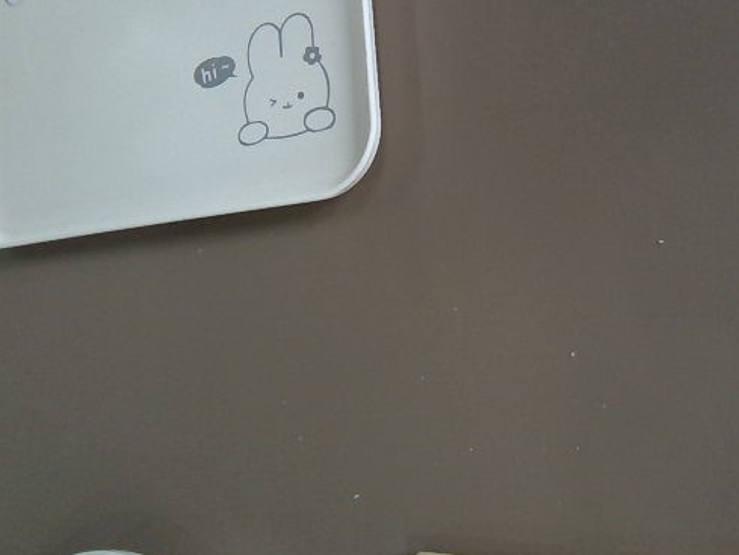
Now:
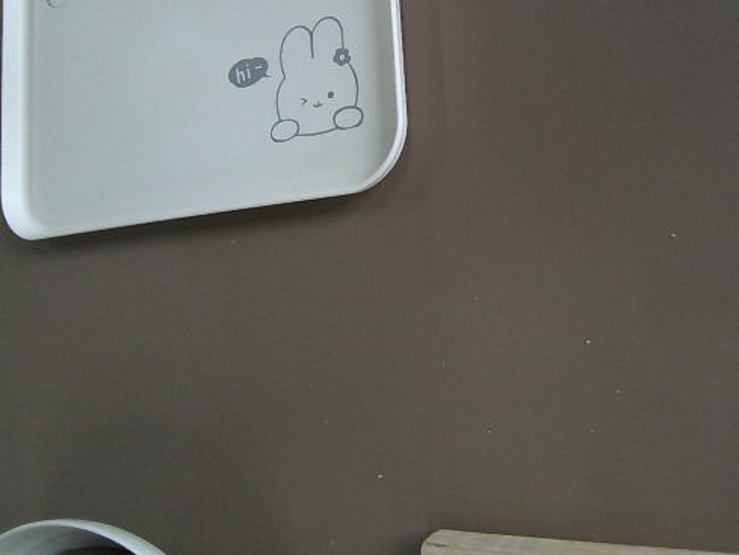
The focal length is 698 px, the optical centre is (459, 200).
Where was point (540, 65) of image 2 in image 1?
[520, 63]
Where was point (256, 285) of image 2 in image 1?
[225, 295]
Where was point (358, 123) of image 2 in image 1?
[330, 125]
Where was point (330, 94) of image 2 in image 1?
[300, 95]
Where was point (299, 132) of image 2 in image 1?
[269, 134]
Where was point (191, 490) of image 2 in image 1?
[160, 511]
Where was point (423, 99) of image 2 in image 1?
[398, 99]
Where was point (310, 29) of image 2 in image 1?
[278, 26]
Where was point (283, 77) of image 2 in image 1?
[251, 77]
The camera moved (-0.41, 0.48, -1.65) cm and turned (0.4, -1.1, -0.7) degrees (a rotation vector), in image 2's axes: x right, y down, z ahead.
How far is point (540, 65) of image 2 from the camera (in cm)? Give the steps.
In image 1: (520, 63)
Lens distortion: small
Corrected for the turn = (520, 63) rotated by (-0.4, 1.1, 0.7) degrees = (535, 69)
Parallax in x = 535 - 540 = -5 px, too small to triangulate
Depth ≈ 32.4 cm
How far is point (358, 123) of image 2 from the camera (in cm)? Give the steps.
In image 1: (330, 125)
Lens distortion: small
Corrected for the turn = (330, 125) rotated by (-0.4, 1.1, 0.7) degrees = (345, 129)
Parallax in x = 345 - 358 = -13 px
Pixels from centre = 345 - 459 = -114 px
Depth = (focal length × move right - pixels from centre × move ahead) / parallax = (698 × (-0.41) - (-114) × (-1.65)) / (-13) = (-286.18 - 188.1) / (-13) = -474.28 / (-13) = 36.5 cm
